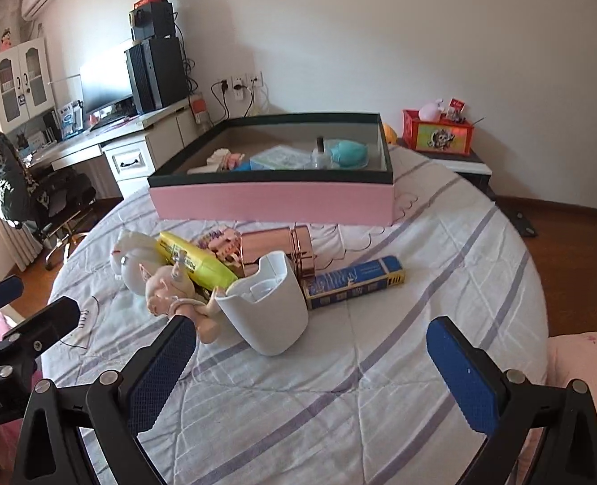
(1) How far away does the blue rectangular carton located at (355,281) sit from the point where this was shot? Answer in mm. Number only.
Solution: 200
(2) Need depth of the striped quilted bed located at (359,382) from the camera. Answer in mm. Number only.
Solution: 150
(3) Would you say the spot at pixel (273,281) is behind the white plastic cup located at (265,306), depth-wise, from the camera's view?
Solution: yes
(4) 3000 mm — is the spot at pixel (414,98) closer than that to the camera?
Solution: yes
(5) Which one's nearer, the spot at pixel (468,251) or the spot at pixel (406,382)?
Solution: spot at pixel (406,382)
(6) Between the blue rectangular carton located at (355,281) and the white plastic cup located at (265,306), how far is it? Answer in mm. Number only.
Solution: 75
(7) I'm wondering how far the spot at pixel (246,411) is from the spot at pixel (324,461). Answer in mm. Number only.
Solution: 55
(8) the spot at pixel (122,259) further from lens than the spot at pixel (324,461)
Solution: yes
